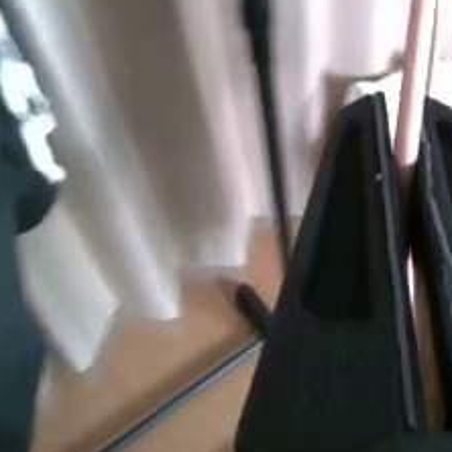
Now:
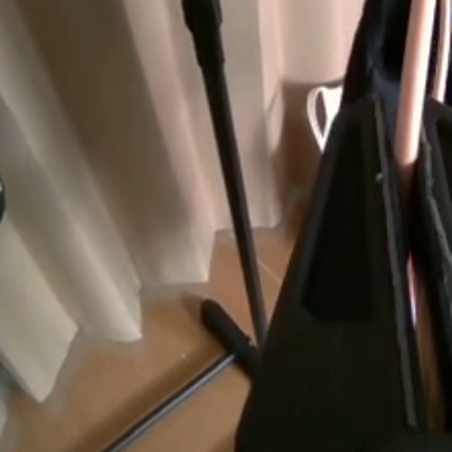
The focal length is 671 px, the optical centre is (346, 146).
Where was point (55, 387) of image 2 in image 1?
[96, 359]
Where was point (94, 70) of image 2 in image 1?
[145, 59]
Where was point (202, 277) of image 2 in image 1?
[238, 261]
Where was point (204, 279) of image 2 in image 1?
[240, 264]
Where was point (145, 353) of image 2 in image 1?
[181, 332]
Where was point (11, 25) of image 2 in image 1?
[69, 14]
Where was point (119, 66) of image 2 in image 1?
[169, 55]
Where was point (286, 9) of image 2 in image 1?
[331, 2]
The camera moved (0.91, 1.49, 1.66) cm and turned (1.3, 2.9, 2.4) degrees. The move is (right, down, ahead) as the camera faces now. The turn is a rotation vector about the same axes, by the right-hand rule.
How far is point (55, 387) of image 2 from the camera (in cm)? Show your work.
Match in image 1: (96, 359)
Lens distortion: small
With the camera's turn undone = (96, 359) rotated by (-1.3, -2.9, -2.4) degrees = (64, 392)
Parallax in x = 64 - 55 = 9 px, too small to triangulate
Estimated depth ≈ 113.8 cm
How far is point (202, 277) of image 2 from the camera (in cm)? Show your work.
Match in image 1: (238, 261)
Lens distortion: small
With the camera's turn undone = (238, 261) rotated by (-1.3, -2.9, -2.4) degrees = (208, 283)
Parallax in x = 208 - 202 = 6 px, too small to triangulate
Estimated depth ≈ 127.6 cm
